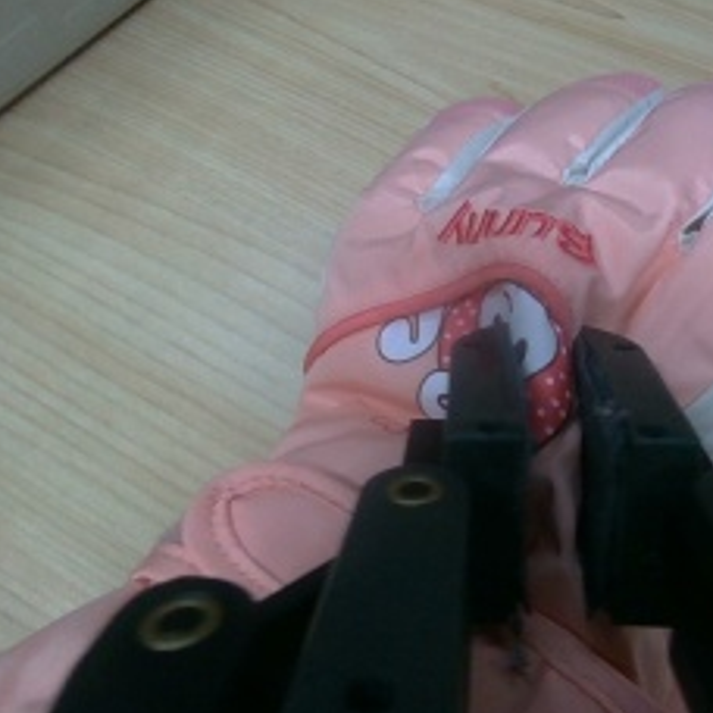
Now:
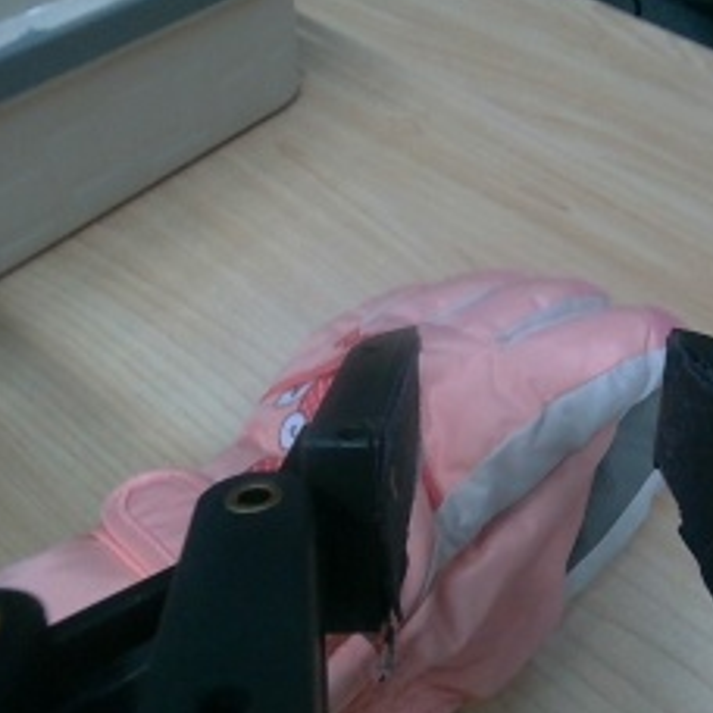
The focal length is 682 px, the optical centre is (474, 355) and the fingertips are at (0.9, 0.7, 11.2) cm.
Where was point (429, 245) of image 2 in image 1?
[453, 84]
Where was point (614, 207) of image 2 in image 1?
[680, 7]
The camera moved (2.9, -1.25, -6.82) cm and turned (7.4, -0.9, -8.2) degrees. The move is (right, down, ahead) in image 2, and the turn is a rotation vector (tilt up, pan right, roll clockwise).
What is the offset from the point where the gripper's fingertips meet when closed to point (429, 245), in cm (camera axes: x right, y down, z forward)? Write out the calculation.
In image 1: (453, 84)
Lens distortion: small
With the camera's turn undone = (453, 84) rotated by (-7.4, 0.9, 8.2) degrees = (495, 182)
Disparity in x = 495 - 429 = 66 px
Pixels from centre = 495 - 474 = 21 px
Depth = (focal length * move right - pixels from centre * move ahead) / disparity = (682 * 2.9 - 21 * (-6.82)) / 66 = (1977.8 - (-143.22)) / 66 = 2121.02 / 66 = 32.1 cm
Right of the camera = (x - centre x) * depth / focal length = (429 - 474) * 32.1 / 682 = -2.1 cm
Down from the camera = (y - centre y) * depth / focal length = (245 - 355) * 32.1 / 682 = -5.2 cm
From the fingertips = (right, down, depth) - fingertips = (-2.1, -5.2, 32.1) - (0.9, 0.7, 11.2) = (-3.0, -5.9, 20.9) cm
Would closing now pinch that exact spot? no
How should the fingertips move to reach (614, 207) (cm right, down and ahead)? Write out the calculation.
In image 1: (680, 7)
Lens distortion: small
With the camera's turn undone = (680, 7) rotated by (-7.4, 0.9, 8.2) degrees = (720, 141)
Disparity in x = 720 - 614 = 106 px
Pixels from centre = 720 - 474 = 246 px
Depth = (focal length * move right - pixels from centre * move ahead) / disparity = (682 * 2.9 - 246 * (-6.82)) / 106 = (1977.8 - (-1677.72)) / 106 = 3655.52 / 106 = 34.5 cm
Right of the camera = (x - centre x) * depth / focal length = (614 - 474) * 34.5 / 682 = 7.1 cm
Down from the camera = (y - centre y) * depth / focal length = (207 - 355) * 34.5 / 682 = -7.5 cm
From the fingertips = (right, down, depth) - fingertips = (7.1, -7.5, 34.5) - (0.9, 0.7, 11.2) = (6.2, -8.2, 23.3) cm
Would closing now pinch that exact spot? no
